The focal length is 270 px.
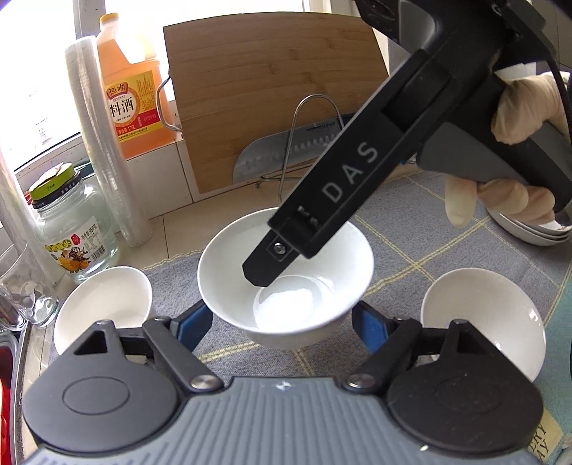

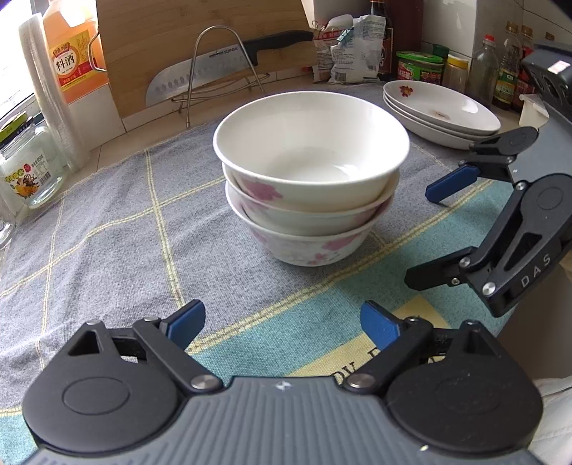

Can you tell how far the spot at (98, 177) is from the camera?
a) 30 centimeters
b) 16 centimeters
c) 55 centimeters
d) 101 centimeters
a)
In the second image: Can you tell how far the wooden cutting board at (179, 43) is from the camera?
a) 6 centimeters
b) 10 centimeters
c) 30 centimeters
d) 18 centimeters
c)
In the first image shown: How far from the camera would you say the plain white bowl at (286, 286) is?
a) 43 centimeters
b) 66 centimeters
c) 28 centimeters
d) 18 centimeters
d)
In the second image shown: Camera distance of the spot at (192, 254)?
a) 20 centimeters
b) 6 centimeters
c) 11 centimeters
a)
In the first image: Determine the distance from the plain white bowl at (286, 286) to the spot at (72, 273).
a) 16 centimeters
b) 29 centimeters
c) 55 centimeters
b)
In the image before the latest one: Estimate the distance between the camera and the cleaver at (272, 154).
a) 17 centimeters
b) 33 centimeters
b)
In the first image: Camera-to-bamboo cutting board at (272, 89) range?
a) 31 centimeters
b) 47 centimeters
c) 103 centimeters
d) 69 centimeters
a)
